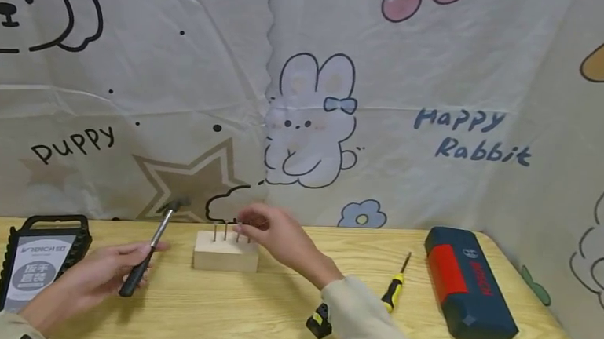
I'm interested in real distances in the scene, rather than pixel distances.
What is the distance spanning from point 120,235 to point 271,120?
1.140 ft

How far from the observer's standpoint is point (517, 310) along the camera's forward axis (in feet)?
2.136

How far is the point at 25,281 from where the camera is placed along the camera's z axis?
0.485m

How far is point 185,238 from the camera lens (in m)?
0.663

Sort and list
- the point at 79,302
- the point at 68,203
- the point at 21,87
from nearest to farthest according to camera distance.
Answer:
1. the point at 79,302
2. the point at 21,87
3. the point at 68,203

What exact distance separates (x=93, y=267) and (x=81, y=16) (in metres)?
0.353

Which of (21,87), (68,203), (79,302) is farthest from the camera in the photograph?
(68,203)

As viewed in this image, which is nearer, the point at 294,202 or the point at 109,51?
the point at 109,51

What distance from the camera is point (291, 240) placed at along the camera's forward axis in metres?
0.517

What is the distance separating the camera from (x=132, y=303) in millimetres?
515

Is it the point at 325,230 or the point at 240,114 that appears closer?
the point at 240,114

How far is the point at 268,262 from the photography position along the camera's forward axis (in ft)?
2.070

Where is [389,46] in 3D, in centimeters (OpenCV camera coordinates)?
(12.2, -19.4, 59.0)

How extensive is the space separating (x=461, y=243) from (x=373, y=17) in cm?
42.7

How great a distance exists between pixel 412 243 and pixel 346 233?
11.8cm

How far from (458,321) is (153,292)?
0.440m

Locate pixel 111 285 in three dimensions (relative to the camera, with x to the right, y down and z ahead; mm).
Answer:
(-254, 173, 479)

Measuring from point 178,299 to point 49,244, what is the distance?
0.739ft

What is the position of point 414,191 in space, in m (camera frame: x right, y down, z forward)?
(0.200, 0.046, 0.738)

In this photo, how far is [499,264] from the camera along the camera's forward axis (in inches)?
28.14

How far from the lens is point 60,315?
1.283 feet

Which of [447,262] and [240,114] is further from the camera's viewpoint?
[447,262]

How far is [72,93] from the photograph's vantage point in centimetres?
52.3
